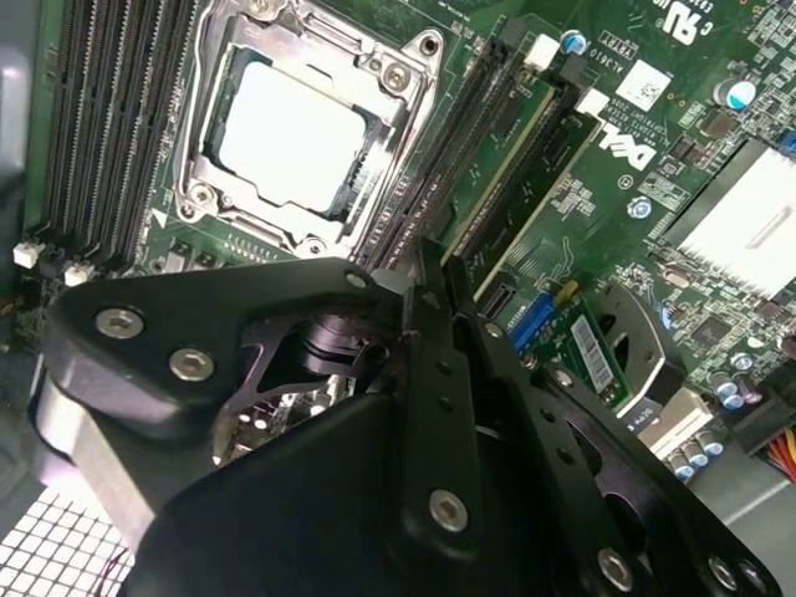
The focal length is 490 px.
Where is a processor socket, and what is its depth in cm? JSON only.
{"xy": [311, 112], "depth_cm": 16.3}
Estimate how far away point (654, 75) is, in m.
0.155
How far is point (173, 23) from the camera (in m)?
0.156
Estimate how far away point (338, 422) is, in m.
0.078
